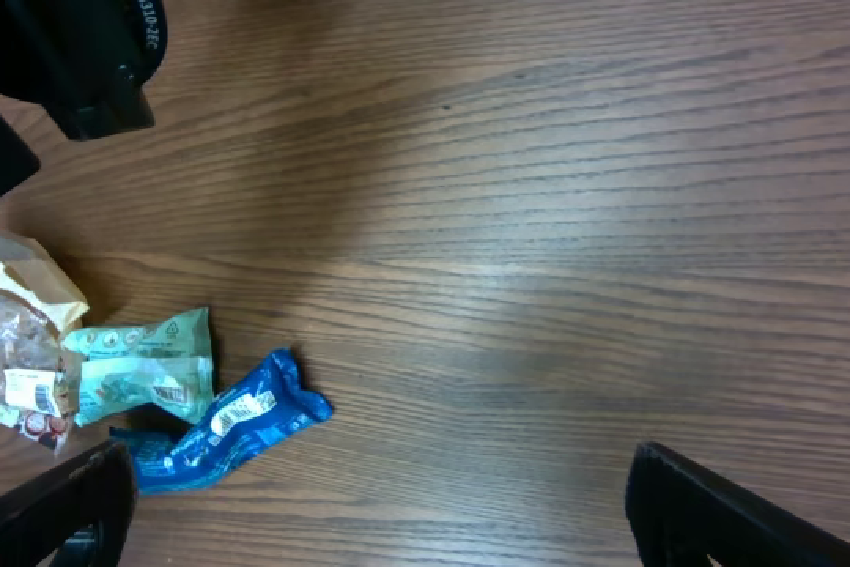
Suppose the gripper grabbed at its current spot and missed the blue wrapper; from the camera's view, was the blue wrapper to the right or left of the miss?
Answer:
left
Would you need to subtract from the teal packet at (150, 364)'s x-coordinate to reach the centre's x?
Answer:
no
